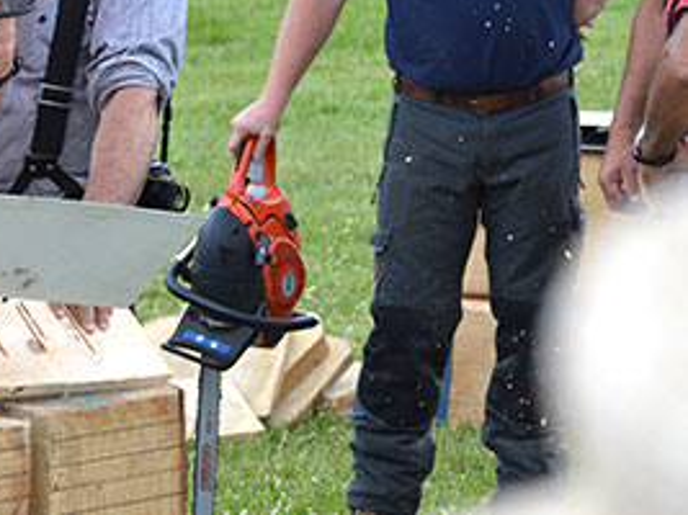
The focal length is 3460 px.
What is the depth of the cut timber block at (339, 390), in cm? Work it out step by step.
Opposite edges: (354, 360), (336, 415)
True size ≈ 21.3 cm
Size in the image = √((354 - 336)² + (415 - 360)²) = 58 px
Distance from the camera = focal length · true size / size in the image = 3460 · 21.3 / 58 = 1270.7 cm
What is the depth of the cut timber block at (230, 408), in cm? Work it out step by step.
Opposite edges: (184, 427), (265, 427)
True size ≈ 28.6 cm
Size in the image = 265 - 184 = 81 px
Distance from the camera = focal length · true size / size in the image = 3460 · 28.6 / 81 = 1221.7 cm
